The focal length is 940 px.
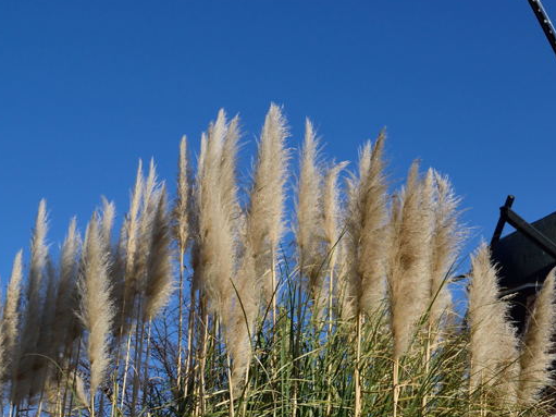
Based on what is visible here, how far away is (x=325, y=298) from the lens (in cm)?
488

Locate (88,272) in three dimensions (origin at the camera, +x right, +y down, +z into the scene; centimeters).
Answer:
(-96, 33, 494)

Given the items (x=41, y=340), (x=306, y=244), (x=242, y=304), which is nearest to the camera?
(x=242, y=304)

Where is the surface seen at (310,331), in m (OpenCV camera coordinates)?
(0.16, 0.61, 4.65)

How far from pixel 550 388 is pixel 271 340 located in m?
2.47

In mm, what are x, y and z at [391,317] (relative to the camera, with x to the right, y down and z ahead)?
(489, 472, 4044)

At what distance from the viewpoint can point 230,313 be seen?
158 inches

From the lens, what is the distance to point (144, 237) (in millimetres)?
5716

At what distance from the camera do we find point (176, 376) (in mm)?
5223

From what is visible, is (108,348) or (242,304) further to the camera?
(108,348)

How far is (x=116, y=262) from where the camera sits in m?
5.78

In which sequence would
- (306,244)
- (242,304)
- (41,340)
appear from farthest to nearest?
(41,340) → (306,244) → (242,304)

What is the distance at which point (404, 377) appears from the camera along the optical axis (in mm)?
4404

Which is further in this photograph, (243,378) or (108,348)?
(108,348)

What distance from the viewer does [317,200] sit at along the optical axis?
15.8 feet

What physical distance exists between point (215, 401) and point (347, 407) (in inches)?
29.3

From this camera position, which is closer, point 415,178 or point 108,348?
point 415,178

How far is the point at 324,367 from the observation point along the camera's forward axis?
441cm

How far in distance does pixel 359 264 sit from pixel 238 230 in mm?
642

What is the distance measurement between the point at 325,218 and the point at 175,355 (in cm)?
153

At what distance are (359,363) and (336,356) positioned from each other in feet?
1.52

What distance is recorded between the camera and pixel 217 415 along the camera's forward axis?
4127 mm

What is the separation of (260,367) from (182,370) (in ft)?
2.54
